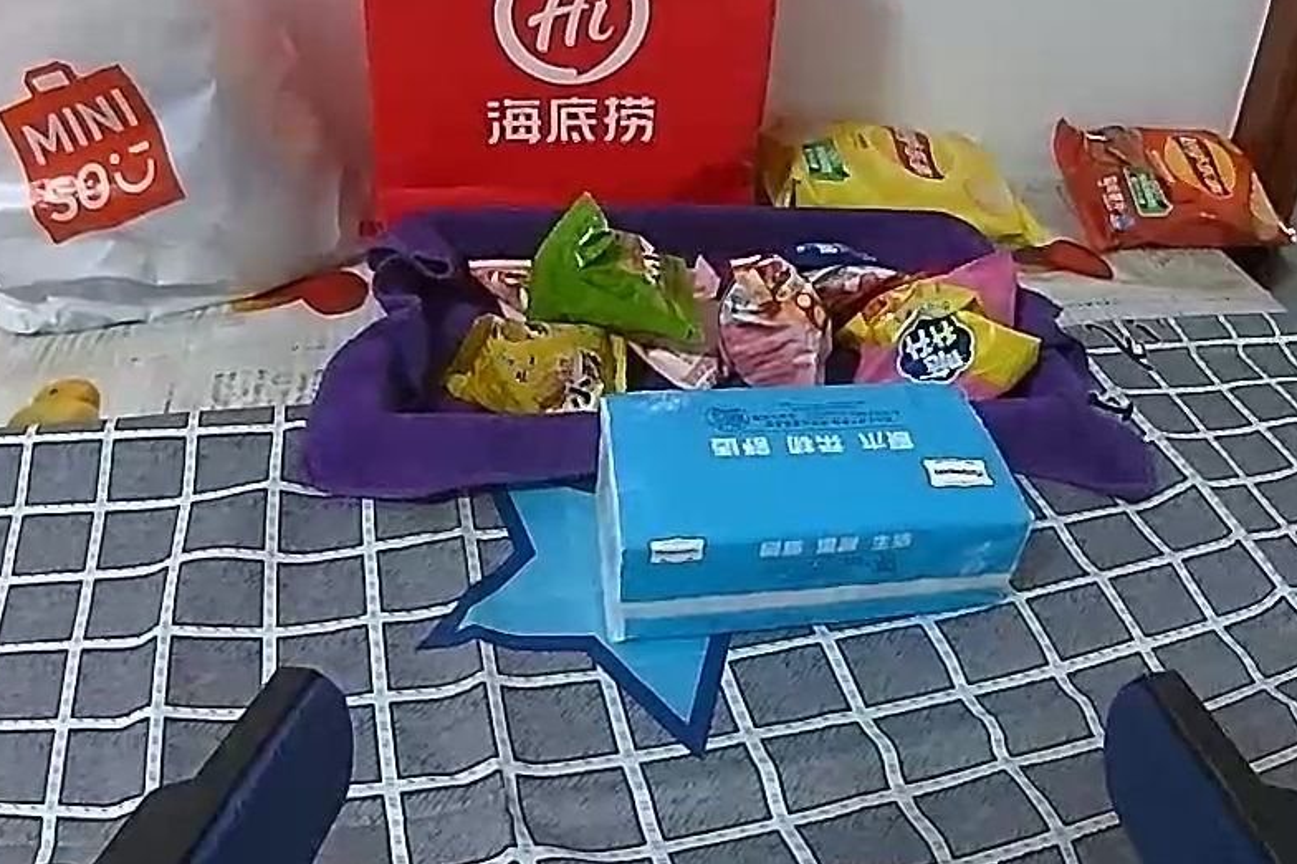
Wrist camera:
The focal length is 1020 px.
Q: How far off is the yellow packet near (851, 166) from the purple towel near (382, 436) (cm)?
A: Around 36.4 cm.
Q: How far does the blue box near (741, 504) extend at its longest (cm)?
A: close to 15.8 cm
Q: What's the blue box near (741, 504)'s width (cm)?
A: Around 9.1 cm across.
